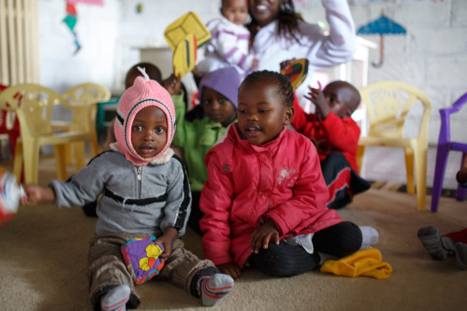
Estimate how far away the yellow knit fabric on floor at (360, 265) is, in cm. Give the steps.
Endpoints: (321, 265), (392, 270)
Actual size ≈ 23.8 cm
Size in the image = √((392 - 321)² + (270 - 265)²) = 71 px
Focal length ≈ 380 px
Distance = focal length × actual size / size in the image = 380 × 23.8 / 71 = 127.4 cm
